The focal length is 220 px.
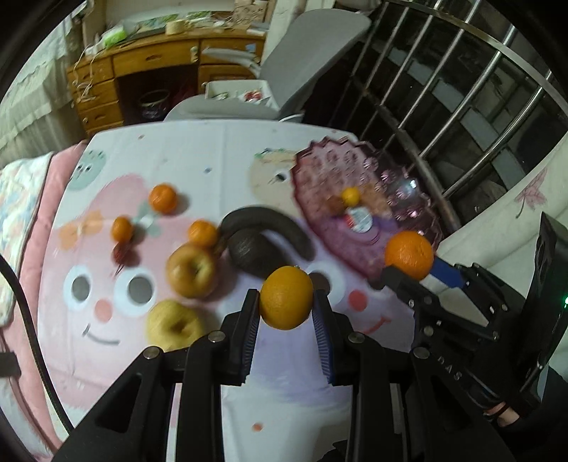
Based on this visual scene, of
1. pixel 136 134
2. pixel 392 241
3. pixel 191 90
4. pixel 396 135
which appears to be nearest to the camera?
pixel 392 241

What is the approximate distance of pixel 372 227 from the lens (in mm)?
362

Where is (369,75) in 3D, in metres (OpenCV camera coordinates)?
(0.287, -0.552, 0.531)

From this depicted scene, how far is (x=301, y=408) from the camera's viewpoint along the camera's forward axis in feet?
0.716

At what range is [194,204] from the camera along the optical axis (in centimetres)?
31.2

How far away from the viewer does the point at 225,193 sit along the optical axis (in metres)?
0.332

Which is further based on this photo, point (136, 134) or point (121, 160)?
point (136, 134)

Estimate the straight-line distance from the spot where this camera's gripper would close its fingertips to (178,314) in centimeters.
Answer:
12.9

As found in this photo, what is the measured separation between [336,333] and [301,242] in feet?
0.727

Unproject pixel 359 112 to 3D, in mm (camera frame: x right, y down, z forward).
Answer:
(263, -446, 631)

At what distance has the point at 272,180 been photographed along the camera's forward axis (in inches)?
14.31

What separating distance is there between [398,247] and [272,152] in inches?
12.46

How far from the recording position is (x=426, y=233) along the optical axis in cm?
32.4

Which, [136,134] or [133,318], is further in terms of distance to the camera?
[136,134]

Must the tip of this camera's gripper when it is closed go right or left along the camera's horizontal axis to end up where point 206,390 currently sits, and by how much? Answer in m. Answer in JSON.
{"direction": "left", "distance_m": 0.022}

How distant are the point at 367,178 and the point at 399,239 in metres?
0.269

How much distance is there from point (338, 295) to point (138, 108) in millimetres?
1603

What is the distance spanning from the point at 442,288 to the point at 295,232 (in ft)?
0.861

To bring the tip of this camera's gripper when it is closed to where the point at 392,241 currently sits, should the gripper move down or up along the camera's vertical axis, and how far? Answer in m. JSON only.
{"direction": "up", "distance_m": 0.034}

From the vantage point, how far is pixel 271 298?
0.356 ft

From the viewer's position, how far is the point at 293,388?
22.9 cm

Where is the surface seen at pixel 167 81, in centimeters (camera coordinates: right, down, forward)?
(-79.4, -109.3, 103.9)

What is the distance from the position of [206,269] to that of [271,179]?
20.3 centimetres

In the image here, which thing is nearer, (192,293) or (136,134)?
(192,293)

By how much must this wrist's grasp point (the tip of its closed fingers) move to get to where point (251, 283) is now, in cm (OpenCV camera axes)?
(-4.1, 2.0, 14.9)

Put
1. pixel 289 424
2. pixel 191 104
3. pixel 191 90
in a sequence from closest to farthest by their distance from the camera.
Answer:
pixel 289 424
pixel 191 104
pixel 191 90

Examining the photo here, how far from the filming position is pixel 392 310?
0.304 meters
